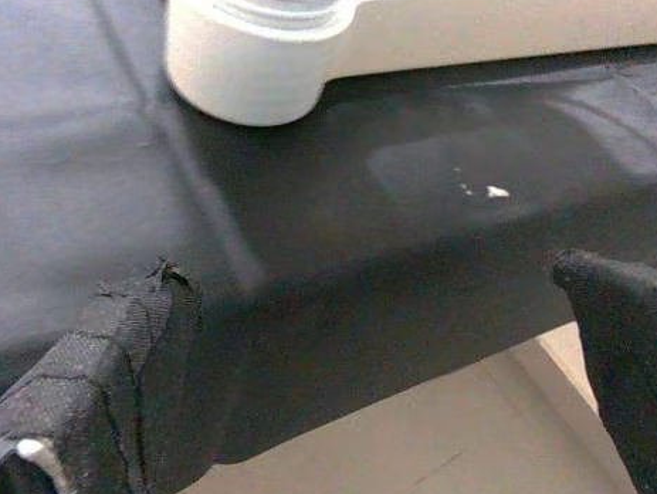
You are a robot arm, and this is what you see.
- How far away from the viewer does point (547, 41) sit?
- about 25.4 cm
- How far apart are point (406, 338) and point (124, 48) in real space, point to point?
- about 13.8 cm
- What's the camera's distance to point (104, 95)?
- about 17.4 cm
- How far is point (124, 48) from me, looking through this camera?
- about 18.9 cm
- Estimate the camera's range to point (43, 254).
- about 13.7 cm
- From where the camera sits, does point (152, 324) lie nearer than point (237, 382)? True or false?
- true
